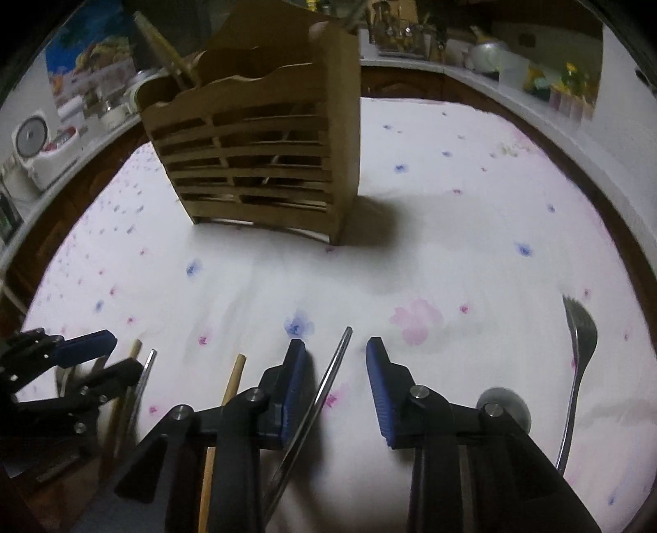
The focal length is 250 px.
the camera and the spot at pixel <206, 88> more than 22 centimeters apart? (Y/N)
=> N
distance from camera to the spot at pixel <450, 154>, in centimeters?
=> 24.2 centimeters
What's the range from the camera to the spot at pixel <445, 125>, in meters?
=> 0.296 meters
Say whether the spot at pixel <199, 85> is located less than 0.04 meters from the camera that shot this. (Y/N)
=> N
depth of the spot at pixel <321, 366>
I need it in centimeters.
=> 12.1 centimeters
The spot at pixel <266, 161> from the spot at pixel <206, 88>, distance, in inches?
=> 2.4 inches
